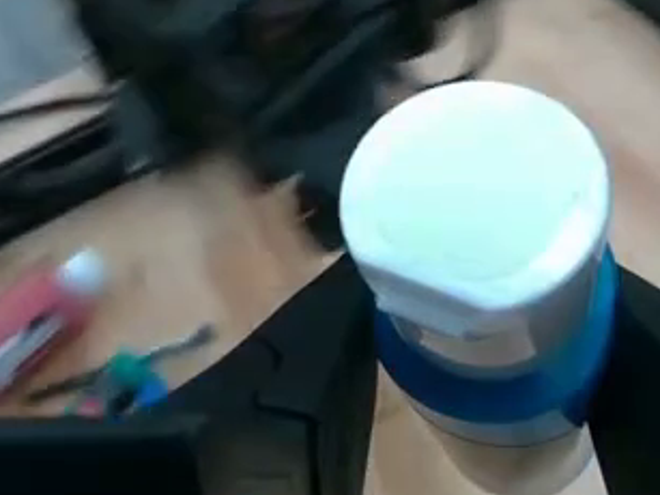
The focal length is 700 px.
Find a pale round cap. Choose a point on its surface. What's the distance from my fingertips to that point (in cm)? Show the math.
Where the fingertips would meet: at (476, 279), depth ≈ 10.9 cm
Pale round cap: at (478, 171), depth ≈ 7.1 cm
Ahead = object depth - fingertip depth = 7.1 - 10.9 = -3.8 cm
Right of the fingertips ≈ -0.3 cm
Down from the fingertips ≈ -1.7 cm
Straight-line distance = sqrt(ahead^2 + right^2 + down^2) = sqrt((-3.8)^2 + (-0.3)^2 + (-1.7)^2) = 4.2 cm
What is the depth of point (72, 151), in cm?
58.4
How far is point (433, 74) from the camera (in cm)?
58.7
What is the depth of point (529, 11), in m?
0.611
